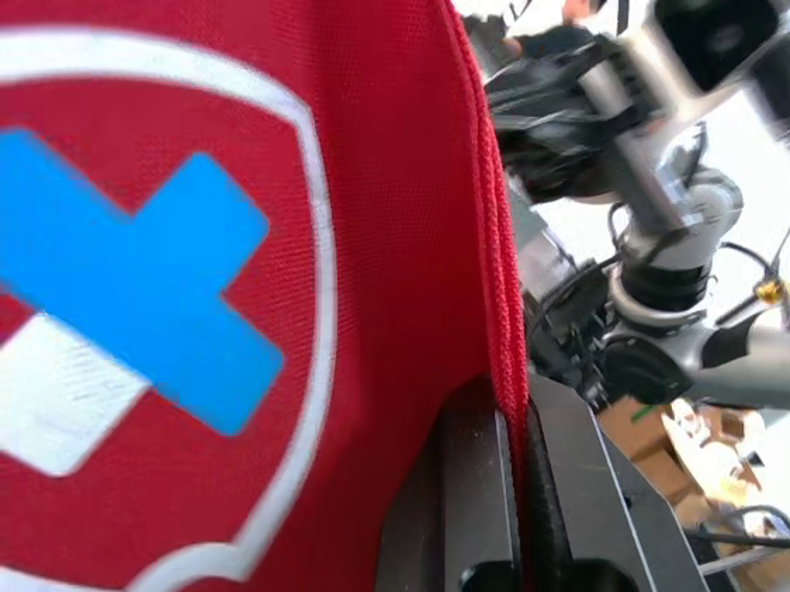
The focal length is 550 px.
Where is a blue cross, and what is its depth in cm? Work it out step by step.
Position in the image: (138, 280)
Edge pixels: (84, 336), (205, 156)
Span in pixels = √((205 - 84)² + (336 - 156)²) = 217 px
Physical span ≈ 3.5 cm
Depth = focal length × physical span / span in pixels = 550 × 3.5 / 217 = 8.9 cm
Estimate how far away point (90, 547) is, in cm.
8.4
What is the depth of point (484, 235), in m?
0.093
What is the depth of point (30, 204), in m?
0.078
